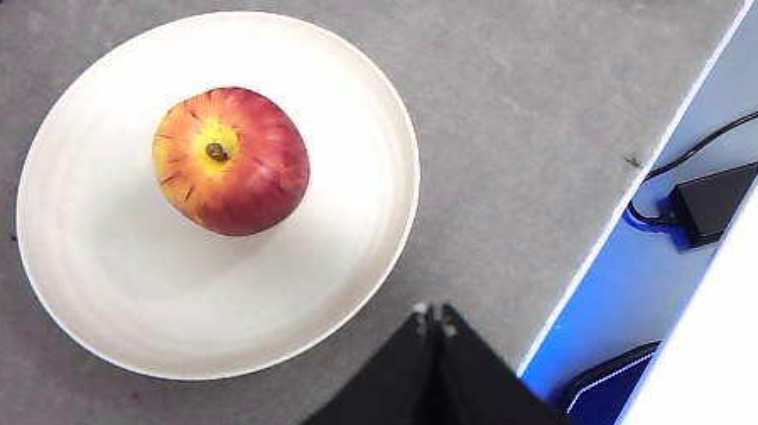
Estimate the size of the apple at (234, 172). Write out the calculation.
Real size: about 7.0 cm
Opposite edges: (203, 94), (259, 232)
Size in pixels = sqrt((259 - 203)^2 + (232 - 94)^2) = 149 px
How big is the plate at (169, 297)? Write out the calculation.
Real size: about 20.0 cm
Opposite edges: (35, 286), (402, 103)
Size in pixels = sqrt((402 - 35)^2 + (286 - 103)^2) = 410 px
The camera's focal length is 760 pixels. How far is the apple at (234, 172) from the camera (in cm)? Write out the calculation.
Distance from the camera = focal length * real size / size in pixels = 760 * 7.0 / 149 = 35.7 cm
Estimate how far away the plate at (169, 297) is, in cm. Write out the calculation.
Distance from the camera = focal length * real size / size in pixels = 760 * 20.0 / 410 = 37.1 cm
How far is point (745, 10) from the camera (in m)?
0.455
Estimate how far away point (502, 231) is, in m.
0.402
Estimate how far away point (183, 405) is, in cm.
37.1
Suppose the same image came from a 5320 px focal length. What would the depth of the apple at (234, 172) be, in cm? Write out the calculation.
Distance from the camera = focal length * real size / size in pixels = 5320 * 7.0 / 149 = 249.9 cm
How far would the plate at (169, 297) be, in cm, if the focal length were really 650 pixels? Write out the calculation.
Distance from the camera = focal length * real size / size in pixels = 650 * 20.0 / 410 = 31.7 cm
